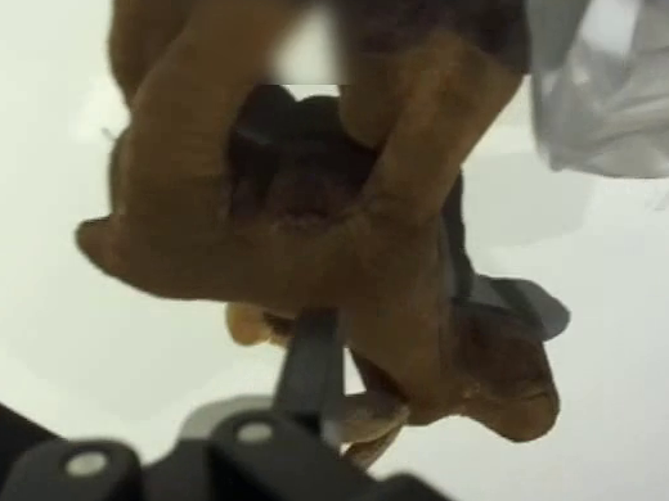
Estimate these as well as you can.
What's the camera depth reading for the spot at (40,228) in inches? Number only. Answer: 13.8
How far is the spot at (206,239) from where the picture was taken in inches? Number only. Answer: 10.4
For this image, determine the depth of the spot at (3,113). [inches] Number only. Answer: 12.3
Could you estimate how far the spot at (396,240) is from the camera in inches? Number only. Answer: 10.8
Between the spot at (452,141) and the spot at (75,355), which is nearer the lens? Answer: spot at (452,141)
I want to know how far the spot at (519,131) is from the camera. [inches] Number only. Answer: 12.2
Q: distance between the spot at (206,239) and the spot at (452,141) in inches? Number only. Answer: 2.9
